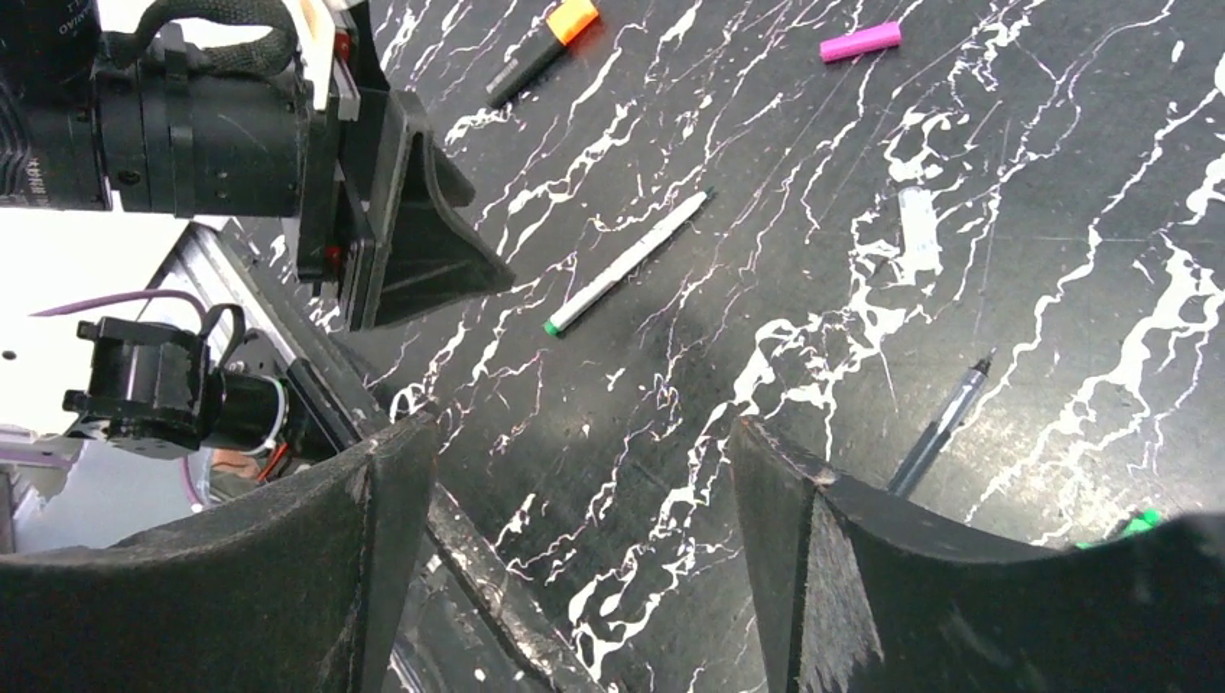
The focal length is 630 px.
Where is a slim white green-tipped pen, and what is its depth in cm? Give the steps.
Location: (669, 224)
Edge pixels: (546, 331), (710, 189)
Size in the image = √((710 − 546)² + (331 − 189)²) = 217 px
Physical size ≈ 13.3 cm
Distance from the camera = focal length × physical size / size in the image = 630 × 13.3 / 217 = 38.6 cm
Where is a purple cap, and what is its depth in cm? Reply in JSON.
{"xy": [881, 36], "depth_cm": 34.0}
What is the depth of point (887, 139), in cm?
33.3
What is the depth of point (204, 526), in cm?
7.9
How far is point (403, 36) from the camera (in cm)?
57.8
